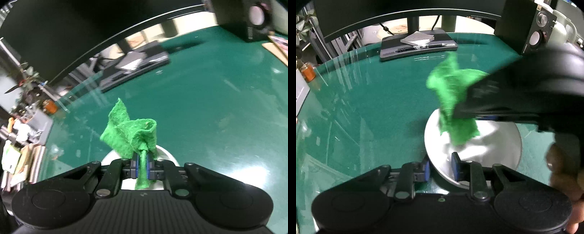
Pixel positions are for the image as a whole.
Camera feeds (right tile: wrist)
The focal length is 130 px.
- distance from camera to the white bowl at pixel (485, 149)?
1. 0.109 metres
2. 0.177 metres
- 2.
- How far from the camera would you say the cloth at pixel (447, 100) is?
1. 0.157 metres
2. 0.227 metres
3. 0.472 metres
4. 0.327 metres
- 1.
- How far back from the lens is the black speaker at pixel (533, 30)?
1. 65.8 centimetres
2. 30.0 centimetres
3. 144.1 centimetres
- 2.
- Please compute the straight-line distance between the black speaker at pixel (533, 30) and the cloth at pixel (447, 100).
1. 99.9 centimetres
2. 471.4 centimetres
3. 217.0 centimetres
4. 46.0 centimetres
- 4.
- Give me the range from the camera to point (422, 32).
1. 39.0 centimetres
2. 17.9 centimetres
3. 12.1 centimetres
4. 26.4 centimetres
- 1.
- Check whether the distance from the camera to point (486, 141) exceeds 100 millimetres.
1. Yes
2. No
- 1.
